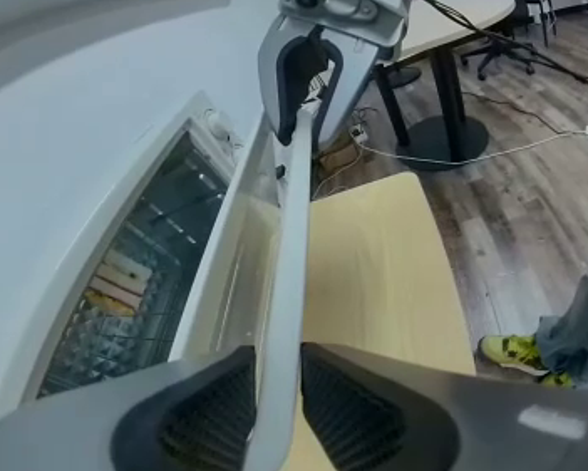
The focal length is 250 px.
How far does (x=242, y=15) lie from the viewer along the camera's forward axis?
1.523 metres

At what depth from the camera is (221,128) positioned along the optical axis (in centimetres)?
31.6

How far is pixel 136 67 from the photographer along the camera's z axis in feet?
2.106

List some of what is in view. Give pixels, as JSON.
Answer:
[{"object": "wire rack", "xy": [166, 289]}]

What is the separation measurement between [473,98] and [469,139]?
567mm

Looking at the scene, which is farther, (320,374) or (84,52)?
(84,52)

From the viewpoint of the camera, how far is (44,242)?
0.363m

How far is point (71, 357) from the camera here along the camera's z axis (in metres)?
0.274

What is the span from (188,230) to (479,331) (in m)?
0.988

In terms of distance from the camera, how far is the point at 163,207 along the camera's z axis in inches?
15.63

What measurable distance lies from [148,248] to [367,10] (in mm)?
498

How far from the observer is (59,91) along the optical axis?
0.414 metres

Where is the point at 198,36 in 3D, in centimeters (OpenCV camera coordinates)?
(-45.5, -98.9, 99.0)

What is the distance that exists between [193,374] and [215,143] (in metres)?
0.300

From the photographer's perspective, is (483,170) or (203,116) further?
(483,170)

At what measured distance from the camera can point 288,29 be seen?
17.9 centimetres

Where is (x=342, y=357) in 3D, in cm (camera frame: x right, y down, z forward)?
(2.0, 5.0, 9.8)

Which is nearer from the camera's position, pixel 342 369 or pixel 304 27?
pixel 342 369
